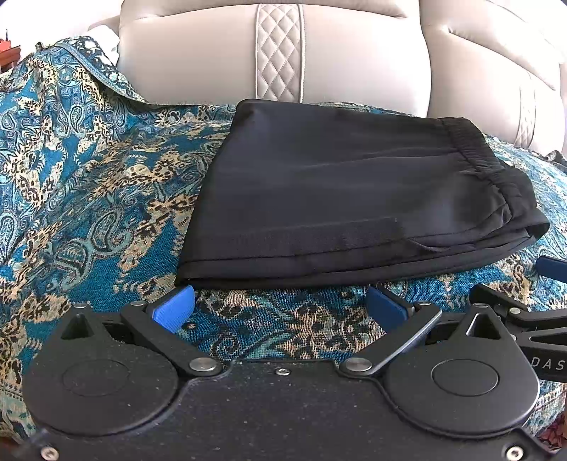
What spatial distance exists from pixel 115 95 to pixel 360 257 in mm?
528

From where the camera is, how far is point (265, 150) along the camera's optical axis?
0.242 metres

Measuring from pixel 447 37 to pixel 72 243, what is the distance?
771 mm

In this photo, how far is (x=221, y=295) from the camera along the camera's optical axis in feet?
0.508

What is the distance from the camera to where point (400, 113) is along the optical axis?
45.1cm

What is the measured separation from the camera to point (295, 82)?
43.8 centimetres

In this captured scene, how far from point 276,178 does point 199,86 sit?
1.162 ft

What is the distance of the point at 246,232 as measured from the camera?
0.541ft

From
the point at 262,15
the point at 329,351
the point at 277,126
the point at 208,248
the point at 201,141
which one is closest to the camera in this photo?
the point at 329,351

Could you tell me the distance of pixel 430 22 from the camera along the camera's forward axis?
1.358 ft

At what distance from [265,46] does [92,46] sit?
1.148ft

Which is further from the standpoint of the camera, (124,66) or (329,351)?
(124,66)

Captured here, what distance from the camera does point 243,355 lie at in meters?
0.130

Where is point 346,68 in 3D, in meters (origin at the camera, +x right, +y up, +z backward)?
(0.120, 0.296, -0.428)

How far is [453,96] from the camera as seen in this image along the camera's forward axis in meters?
0.459

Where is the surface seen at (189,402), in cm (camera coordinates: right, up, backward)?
(-2.0, -3.8, -4.6)

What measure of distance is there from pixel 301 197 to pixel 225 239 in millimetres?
64

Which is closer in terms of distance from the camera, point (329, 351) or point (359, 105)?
point (329, 351)

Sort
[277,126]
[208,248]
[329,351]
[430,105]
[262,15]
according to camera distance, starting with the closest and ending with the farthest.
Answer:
[329,351] → [208,248] → [277,126] → [262,15] → [430,105]

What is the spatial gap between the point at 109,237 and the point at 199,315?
0.112 meters

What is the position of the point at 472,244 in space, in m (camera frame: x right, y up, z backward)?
(0.148, -0.014, -0.169)

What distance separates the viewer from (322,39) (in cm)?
40.3

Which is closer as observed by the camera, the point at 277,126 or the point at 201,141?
the point at 277,126
